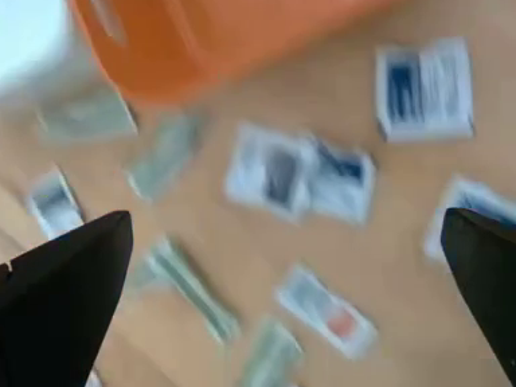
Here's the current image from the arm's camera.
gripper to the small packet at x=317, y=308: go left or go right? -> My answer: right.
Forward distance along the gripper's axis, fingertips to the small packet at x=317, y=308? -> Estimated 13.6cm.
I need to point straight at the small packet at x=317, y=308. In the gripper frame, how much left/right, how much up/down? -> It's 3.8cm right and 14.1cm down.
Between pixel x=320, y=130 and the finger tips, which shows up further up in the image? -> Pixel x=320, y=130 is further up in the image.
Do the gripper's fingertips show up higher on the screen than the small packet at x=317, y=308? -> Yes.
